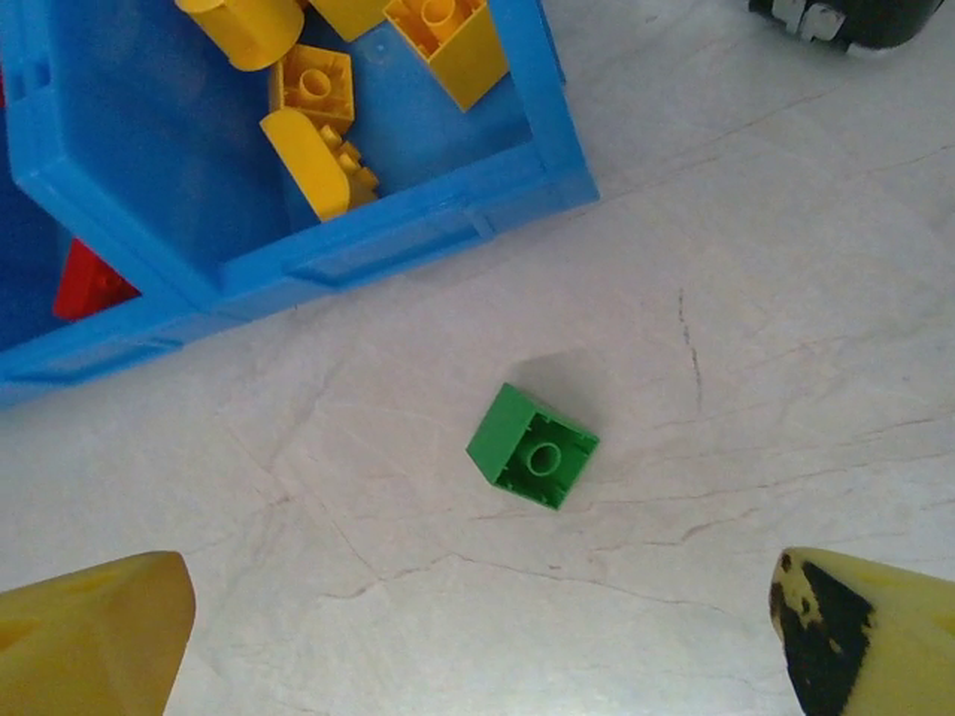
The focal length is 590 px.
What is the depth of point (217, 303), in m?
0.222
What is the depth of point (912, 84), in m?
0.198
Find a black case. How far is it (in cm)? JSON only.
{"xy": [876, 23], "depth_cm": 17.4}
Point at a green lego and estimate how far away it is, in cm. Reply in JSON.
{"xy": [531, 454], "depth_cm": 20.8}
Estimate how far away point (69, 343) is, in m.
0.247
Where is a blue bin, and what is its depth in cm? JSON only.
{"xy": [138, 142], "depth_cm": 20.0}
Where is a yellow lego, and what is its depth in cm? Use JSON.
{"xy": [452, 33], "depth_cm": 21.5}
